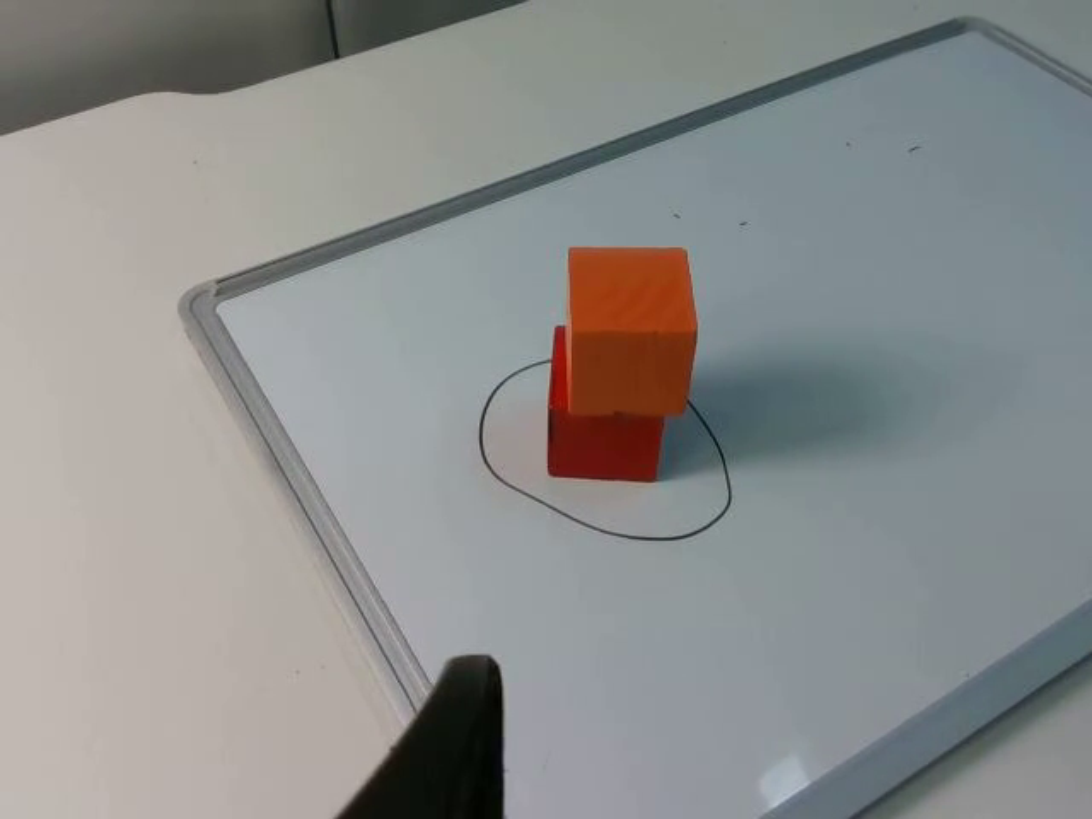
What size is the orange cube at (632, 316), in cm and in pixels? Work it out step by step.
True size ≈ 6.8 cm
Opposite edges: (632, 248), (632, 413)
Size in the image = 413 - 248 = 165 px
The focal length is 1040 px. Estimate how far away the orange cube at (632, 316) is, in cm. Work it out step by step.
Depth = focal length × true size / size in the image = 1040 × 6.8 / 165 = 42.9 cm
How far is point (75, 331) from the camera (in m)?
0.554
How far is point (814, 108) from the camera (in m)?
0.684
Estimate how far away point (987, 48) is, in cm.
73.4
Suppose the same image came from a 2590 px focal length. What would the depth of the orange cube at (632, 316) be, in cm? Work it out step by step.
Depth = focal length × true size / size in the image = 2590 × 6.8 / 165 = 106.7 cm
